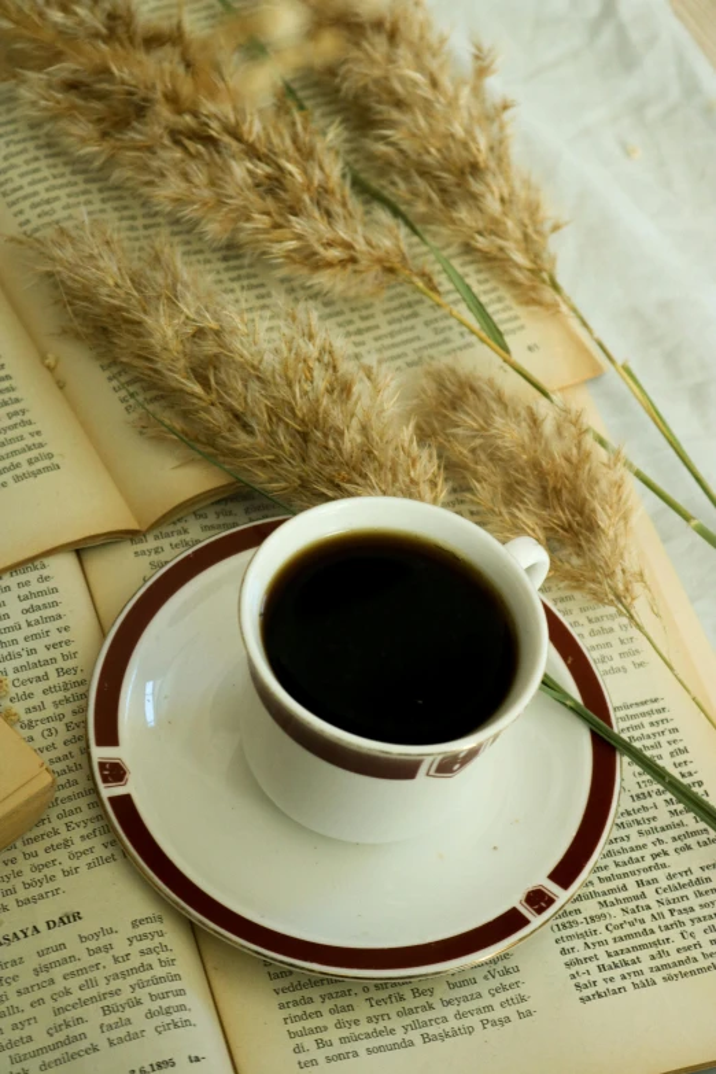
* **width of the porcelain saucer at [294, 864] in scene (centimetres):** 14.3
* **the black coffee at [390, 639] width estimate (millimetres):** 68
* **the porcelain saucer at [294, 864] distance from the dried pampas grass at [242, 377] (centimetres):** 16.0
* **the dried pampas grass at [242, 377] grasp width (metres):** 0.052
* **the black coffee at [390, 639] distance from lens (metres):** 0.400
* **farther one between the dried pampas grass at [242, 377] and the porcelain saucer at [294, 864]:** dried pampas grass
